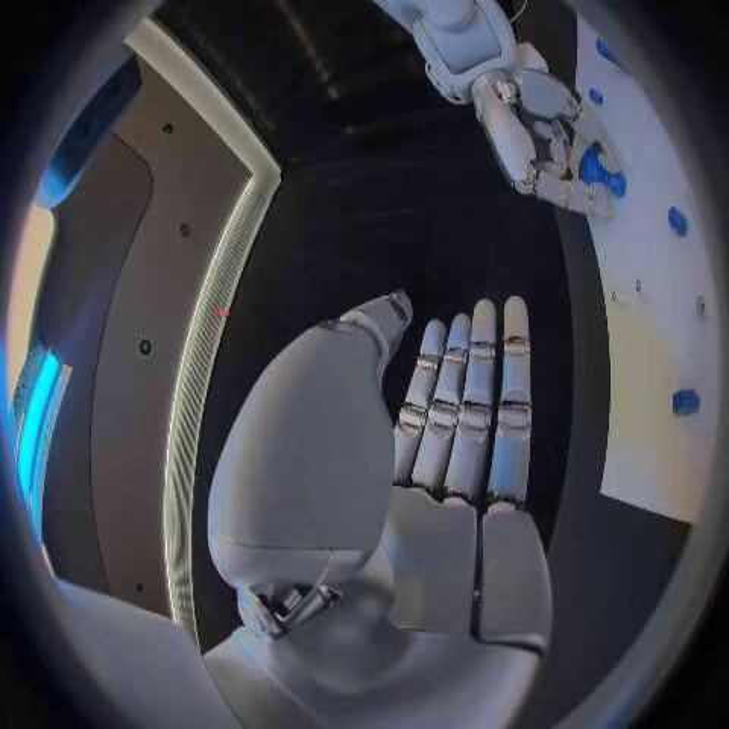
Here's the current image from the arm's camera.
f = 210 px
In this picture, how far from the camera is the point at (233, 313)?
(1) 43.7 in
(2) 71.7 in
1

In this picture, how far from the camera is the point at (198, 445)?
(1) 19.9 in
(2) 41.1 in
2

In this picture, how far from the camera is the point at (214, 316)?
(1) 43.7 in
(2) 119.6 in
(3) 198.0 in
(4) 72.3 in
1

